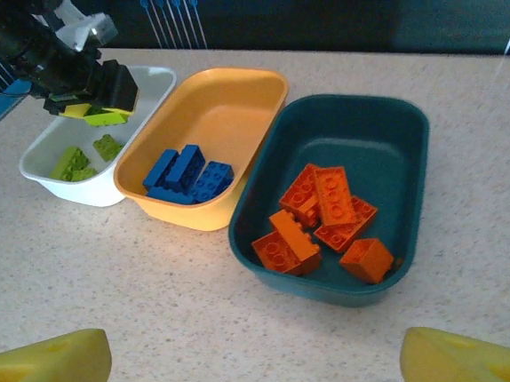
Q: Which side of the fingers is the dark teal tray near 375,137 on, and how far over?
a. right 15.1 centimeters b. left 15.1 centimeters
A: a
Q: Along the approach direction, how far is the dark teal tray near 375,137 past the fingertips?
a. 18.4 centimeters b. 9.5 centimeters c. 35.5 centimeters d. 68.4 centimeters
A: c
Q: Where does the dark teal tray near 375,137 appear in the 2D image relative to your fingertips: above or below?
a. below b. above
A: b
